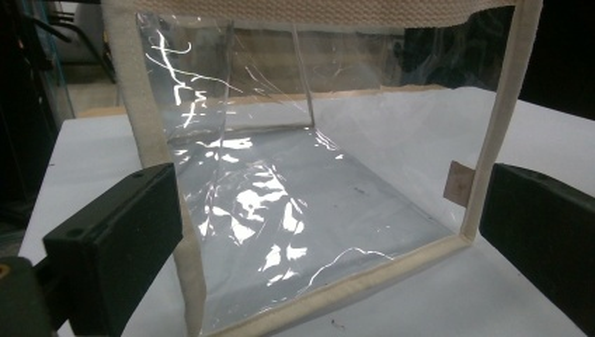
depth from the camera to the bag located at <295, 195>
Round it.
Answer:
10 inches, roughly.
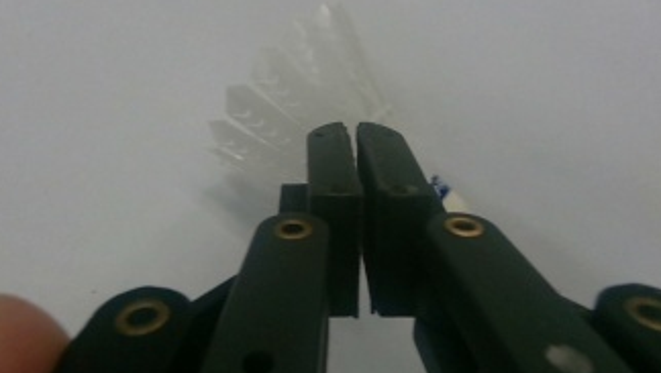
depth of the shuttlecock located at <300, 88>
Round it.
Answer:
7 inches, roughly.
